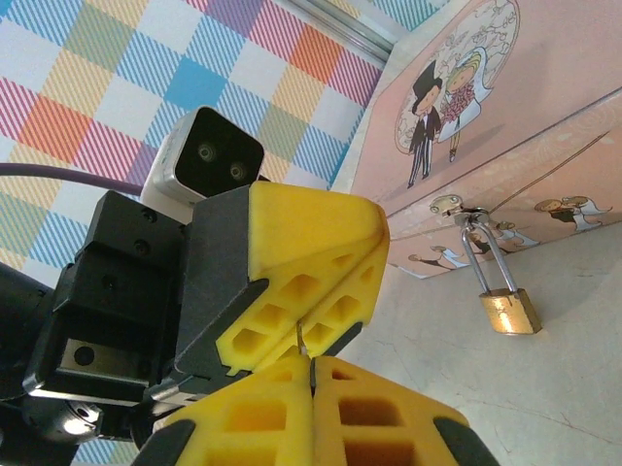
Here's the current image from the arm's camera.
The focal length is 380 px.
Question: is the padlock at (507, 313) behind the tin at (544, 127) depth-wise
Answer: yes

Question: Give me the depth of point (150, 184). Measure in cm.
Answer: 17.7

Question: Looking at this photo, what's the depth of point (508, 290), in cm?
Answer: 22.7

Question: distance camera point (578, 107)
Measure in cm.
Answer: 15.6

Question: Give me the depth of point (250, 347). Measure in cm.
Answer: 11.6

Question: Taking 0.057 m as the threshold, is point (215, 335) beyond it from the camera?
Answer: yes

